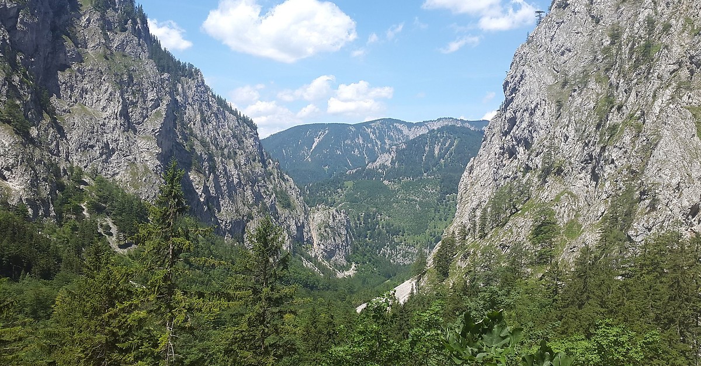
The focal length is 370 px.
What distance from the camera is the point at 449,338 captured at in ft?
12.8

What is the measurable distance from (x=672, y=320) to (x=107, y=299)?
50301mm

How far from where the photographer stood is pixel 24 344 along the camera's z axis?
26.7m

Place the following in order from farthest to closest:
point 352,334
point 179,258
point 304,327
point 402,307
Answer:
1. point 402,307
2. point 304,327
3. point 179,258
4. point 352,334

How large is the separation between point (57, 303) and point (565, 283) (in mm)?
72200

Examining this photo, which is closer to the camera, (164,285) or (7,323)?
(164,285)

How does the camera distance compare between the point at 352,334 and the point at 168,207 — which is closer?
the point at 352,334

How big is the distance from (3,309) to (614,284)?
5777cm

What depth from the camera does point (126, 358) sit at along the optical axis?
19703 mm

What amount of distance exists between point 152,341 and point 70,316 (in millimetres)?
11119

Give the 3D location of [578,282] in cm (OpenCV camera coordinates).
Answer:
(3299, 1448, 5428)

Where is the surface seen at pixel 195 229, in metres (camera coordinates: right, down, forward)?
(-8.71, 2.60, 21.09)

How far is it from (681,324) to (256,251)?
42.7 metres

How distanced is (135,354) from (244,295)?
22.0ft

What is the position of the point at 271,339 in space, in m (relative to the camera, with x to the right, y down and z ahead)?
(-5.32, 10.59, 25.33)

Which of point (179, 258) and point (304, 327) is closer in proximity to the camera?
point (179, 258)

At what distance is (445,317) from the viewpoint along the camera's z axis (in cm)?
6006

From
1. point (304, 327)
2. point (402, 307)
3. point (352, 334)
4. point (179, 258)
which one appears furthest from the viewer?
point (402, 307)

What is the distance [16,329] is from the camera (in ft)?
70.2

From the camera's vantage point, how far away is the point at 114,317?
21766mm

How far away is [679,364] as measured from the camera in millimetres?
28281

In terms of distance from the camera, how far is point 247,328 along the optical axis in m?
25.0

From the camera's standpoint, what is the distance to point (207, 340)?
49906 mm
